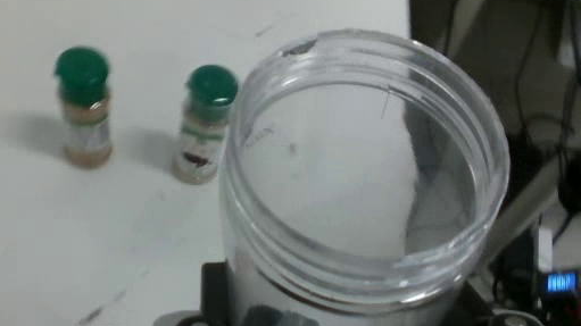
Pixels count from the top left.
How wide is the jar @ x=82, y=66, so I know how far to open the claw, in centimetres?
3.3
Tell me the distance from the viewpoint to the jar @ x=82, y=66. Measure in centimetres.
46.7
